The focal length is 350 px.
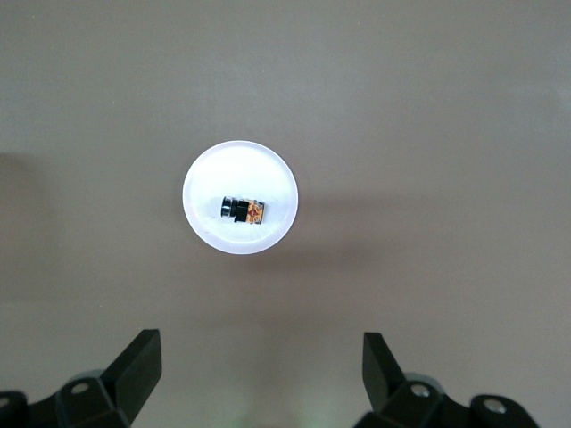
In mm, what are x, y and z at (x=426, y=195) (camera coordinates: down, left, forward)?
(-33, -233, 575)

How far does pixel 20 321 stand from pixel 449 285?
76.5 centimetres

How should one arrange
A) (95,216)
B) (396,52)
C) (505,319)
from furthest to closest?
(505,319) > (95,216) > (396,52)

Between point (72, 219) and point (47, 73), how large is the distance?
0.232 metres

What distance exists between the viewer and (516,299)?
0.614 meters

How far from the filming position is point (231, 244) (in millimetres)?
579

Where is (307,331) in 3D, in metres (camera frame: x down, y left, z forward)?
(0.209, -0.035, 0.621)

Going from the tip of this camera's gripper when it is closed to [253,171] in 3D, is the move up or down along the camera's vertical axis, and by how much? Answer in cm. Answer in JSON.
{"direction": "up", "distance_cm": 13.1}

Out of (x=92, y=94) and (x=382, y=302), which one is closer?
(x=92, y=94)

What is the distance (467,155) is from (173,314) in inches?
22.44

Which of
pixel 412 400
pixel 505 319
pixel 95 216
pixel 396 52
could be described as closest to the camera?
pixel 412 400

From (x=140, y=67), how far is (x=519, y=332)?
795 mm

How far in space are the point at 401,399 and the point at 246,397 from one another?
62.5 cm

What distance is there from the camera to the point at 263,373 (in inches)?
25.05

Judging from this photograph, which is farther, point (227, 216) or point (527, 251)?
point (527, 251)

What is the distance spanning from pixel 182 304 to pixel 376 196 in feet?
1.265

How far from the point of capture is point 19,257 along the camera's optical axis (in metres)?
0.587

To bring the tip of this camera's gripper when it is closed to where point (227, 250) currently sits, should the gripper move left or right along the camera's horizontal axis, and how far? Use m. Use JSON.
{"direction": "left", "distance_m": 0.090}

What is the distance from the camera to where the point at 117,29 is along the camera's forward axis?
51.9cm

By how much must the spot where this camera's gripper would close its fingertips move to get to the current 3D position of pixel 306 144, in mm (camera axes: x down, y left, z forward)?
(-175, -41, 393)

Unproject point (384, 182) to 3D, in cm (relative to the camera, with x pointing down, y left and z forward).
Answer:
(-5.5, -15.9, 57.1)

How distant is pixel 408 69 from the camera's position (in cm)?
53.5

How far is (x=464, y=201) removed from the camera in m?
0.578

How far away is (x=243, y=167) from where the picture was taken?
561 millimetres

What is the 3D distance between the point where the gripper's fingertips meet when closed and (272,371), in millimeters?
525

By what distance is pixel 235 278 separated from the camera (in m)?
0.601

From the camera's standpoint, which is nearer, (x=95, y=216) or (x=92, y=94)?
(x=92, y=94)
